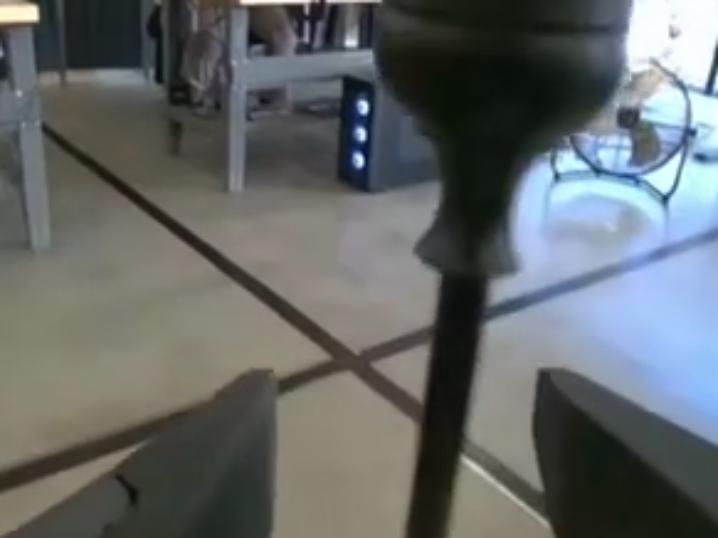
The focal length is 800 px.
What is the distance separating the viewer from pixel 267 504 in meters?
0.10

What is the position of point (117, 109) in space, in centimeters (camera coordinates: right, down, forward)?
(-139.2, -91.4, 455.4)

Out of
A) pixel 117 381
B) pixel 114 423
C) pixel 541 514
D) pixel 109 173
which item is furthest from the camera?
pixel 109 173

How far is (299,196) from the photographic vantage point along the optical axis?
139.47 inches

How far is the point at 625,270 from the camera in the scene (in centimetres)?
299.1

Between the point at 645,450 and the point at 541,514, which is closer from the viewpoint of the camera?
the point at 645,450

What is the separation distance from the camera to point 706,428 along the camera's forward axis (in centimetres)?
211.1

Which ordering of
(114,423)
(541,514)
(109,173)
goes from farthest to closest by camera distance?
(109,173) > (114,423) > (541,514)

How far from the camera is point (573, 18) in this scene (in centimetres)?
7.9

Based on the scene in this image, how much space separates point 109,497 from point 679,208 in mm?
3833

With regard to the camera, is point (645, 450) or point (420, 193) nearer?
point (645, 450)

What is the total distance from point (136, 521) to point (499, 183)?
4.8 cm

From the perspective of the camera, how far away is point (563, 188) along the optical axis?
147.52 inches

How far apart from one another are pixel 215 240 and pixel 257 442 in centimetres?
299.5

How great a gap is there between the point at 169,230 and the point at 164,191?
414 millimetres

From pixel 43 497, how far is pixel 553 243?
2119mm

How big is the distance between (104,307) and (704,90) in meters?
3.61

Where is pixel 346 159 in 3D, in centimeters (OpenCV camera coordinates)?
(-6.1, -50.7, 370.1)

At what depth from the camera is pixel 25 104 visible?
2.68 m

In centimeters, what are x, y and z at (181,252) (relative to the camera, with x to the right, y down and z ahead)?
(-65.6, -5.9, 293.2)

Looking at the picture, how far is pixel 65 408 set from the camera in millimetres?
2029

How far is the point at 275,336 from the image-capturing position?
7.976 feet

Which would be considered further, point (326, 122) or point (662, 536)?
point (326, 122)
